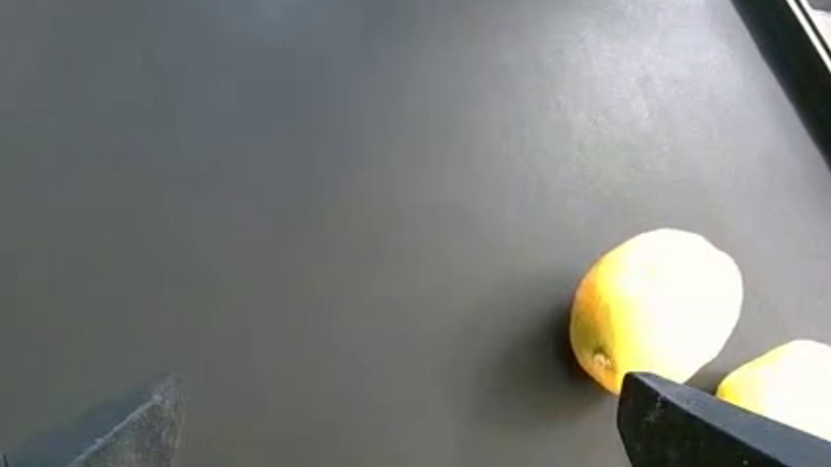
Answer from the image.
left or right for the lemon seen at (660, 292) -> Right, as far as I can tell.
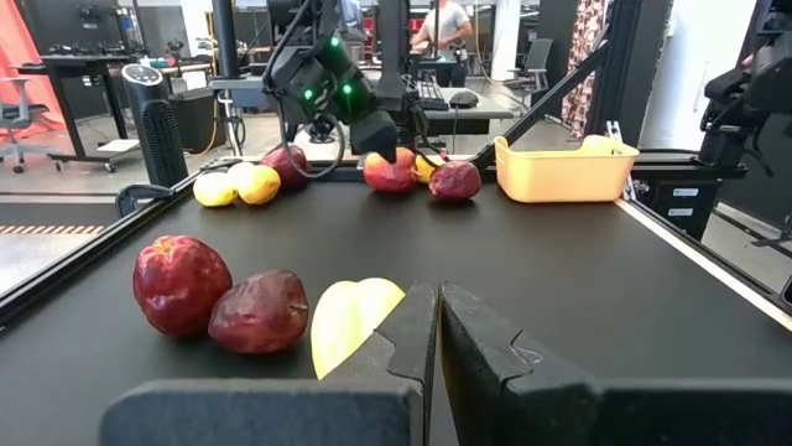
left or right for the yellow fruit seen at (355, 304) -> Left, as far as I can tell.
